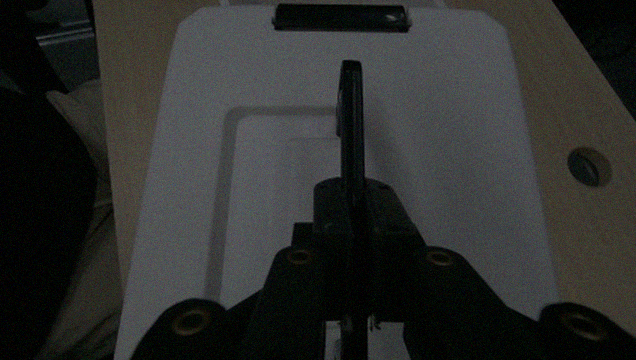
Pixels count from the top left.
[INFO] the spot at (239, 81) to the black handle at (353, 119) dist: 84 mm
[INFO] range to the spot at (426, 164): 132 mm
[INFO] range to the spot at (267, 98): 151 mm
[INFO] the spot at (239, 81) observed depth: 158 mm
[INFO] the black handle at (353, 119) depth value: 95 mm
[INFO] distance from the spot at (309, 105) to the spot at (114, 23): 416 mm
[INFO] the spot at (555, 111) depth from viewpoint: 394 mm
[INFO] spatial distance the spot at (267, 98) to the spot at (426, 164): 77 mm
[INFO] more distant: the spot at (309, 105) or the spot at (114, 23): the spot at (114, 23)
